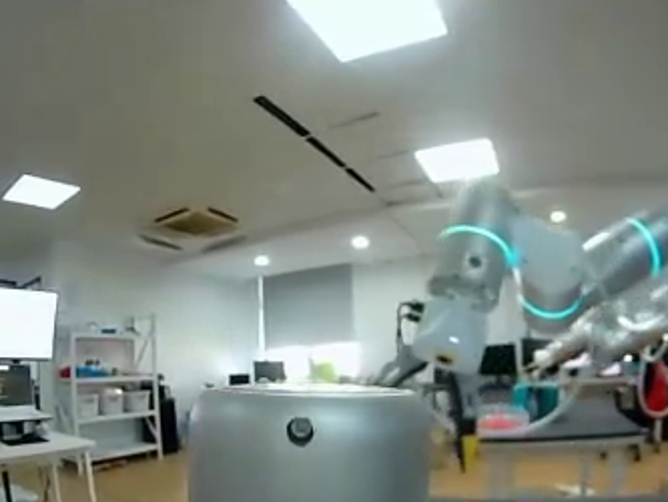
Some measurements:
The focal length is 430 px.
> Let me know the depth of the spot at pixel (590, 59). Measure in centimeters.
200 centimeters.
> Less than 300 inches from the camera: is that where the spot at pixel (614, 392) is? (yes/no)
Yes.
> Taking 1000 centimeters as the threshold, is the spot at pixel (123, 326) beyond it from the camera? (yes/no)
No.
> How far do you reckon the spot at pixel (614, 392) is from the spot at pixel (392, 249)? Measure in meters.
3.12 meters.
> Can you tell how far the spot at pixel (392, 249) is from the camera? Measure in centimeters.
530 centimeters.
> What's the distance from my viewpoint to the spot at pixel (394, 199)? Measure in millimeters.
4209 millimeters.
